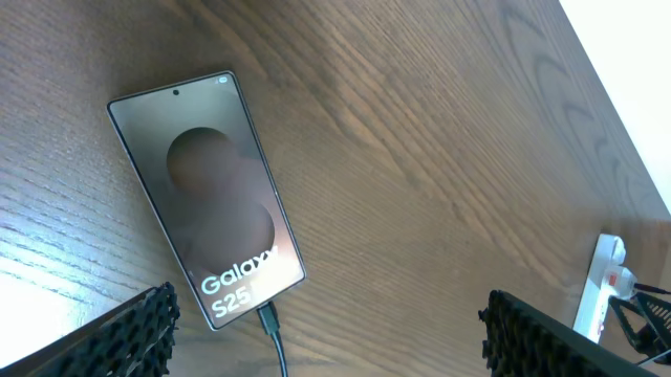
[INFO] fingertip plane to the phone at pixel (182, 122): 13.7 centimetres
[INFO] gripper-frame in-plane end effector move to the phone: 9.6 centimetres to the left; 1.7 centimetres up
